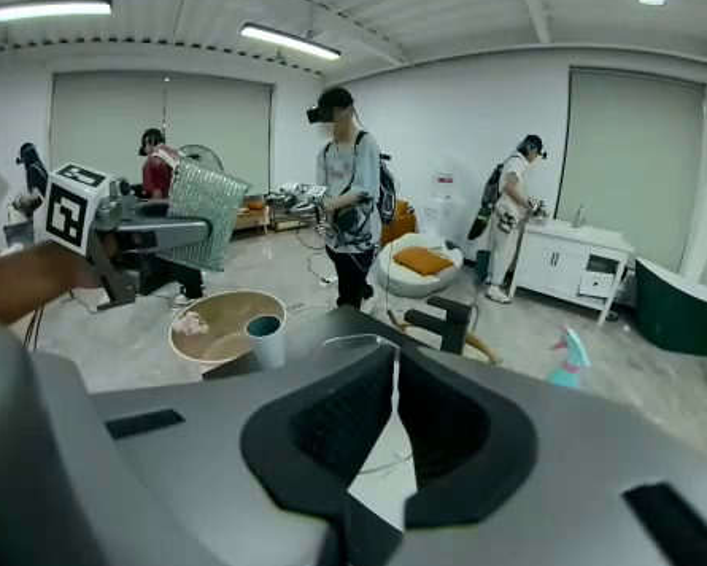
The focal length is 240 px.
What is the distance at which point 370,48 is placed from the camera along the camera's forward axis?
6.659 ft

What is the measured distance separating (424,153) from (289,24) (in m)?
2.41

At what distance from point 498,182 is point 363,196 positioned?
5.130ft

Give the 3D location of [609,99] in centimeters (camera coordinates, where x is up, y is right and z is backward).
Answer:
(170.4, 248.7, -105.6)

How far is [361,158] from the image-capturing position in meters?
1.13

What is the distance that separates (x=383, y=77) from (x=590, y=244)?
3.61 metres

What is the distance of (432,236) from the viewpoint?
2.66m

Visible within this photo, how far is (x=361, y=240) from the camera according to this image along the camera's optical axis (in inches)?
53.26

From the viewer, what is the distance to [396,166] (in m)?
3.23

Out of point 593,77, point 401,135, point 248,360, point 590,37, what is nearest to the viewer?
point 248,360

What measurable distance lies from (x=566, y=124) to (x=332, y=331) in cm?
288.9

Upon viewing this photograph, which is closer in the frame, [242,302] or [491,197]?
[242,302]

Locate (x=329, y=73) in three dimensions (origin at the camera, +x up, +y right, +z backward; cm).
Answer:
(370.0, -61.8, -337.4)

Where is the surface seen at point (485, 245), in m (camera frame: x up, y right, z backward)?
(0.424, 1.646, -2.692)

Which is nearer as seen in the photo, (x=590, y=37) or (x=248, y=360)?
(x=248, y=360)

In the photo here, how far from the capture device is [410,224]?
328.4 centimetres

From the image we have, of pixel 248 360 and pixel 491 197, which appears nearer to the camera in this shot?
pixel 248 360

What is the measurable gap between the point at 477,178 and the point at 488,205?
648mm

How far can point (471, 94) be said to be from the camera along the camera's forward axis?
2066 mm

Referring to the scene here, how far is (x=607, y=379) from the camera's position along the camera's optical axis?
1124 mm

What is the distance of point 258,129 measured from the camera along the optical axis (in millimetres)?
3533

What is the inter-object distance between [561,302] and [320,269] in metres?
2.73

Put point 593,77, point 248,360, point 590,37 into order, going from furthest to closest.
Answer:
point 593,77, point 590,37, point 248,360
